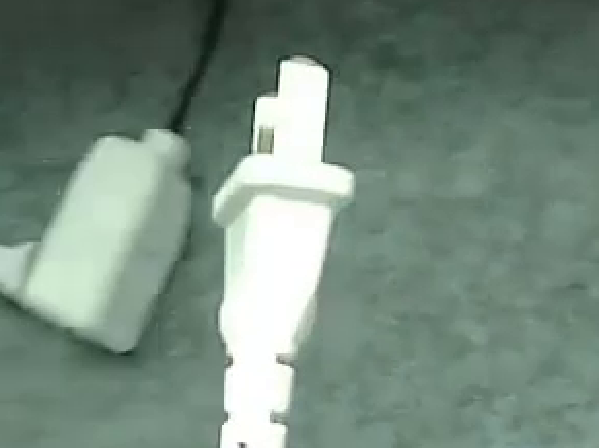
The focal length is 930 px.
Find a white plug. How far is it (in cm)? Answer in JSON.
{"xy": [95, 274], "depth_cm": 21.9}
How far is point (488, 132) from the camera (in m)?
0.253
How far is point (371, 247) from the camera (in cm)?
24.9
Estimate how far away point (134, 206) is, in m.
0.222
